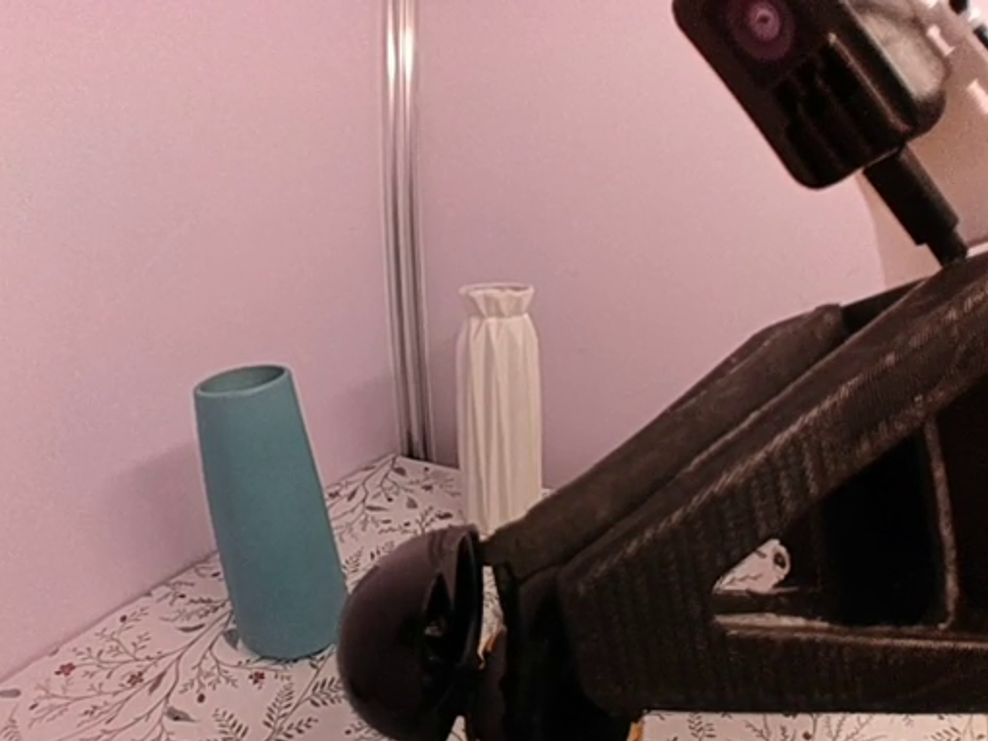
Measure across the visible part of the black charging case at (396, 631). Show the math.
Actual span ~ 1.6 cm
Endpoints: (340, 625), (478, 641)
Span in the image = sqrt((478 - 340)**2 + (641 - 625)**2) = 139 px
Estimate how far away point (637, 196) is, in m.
0.64
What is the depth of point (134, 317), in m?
0.49
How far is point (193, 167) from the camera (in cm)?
50.7
